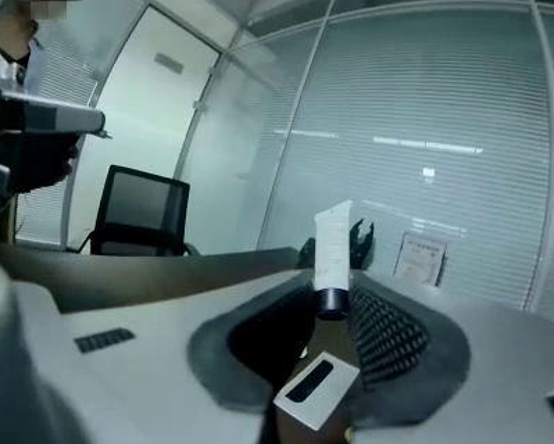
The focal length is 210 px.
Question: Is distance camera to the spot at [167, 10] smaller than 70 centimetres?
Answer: no

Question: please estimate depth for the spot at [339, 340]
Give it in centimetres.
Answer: 44.5 centimetres

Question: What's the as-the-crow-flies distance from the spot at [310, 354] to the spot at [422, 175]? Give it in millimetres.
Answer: 733 millimetres

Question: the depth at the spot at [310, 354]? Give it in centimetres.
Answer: 39.6 centimetres

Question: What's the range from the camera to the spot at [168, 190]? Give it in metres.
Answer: 1.174 metres

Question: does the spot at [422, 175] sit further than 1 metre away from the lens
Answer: no

